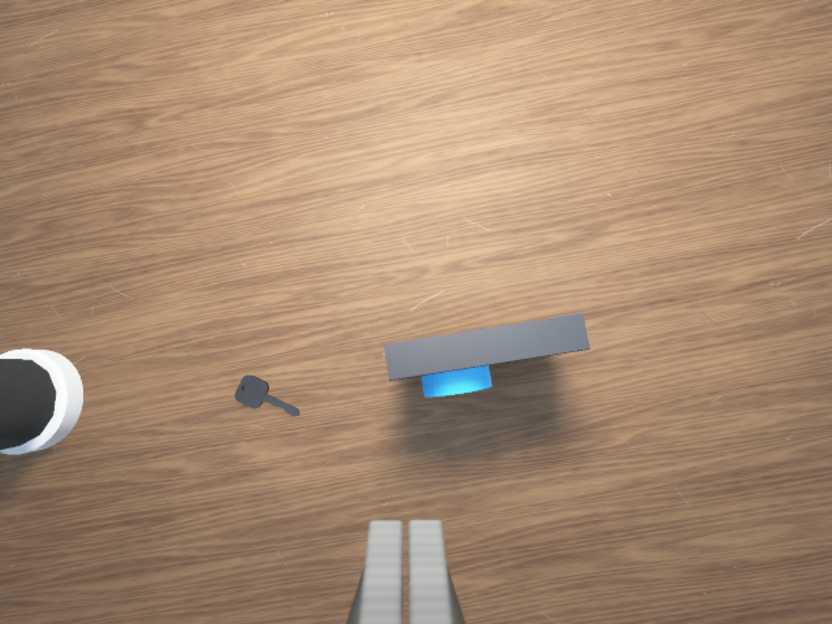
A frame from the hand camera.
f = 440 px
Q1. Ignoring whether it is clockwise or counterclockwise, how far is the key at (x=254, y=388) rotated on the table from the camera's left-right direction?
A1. roughly 24°

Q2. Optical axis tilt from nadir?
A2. roughly 7°

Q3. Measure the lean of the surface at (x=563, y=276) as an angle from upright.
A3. roughly 90°

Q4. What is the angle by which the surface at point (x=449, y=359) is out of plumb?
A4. roughly 90°

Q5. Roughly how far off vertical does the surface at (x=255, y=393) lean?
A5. roughly 90°

